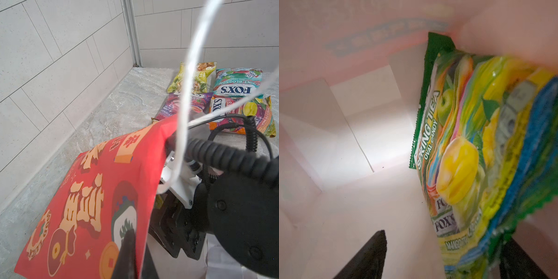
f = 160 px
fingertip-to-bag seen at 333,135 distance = 18 centimetres.
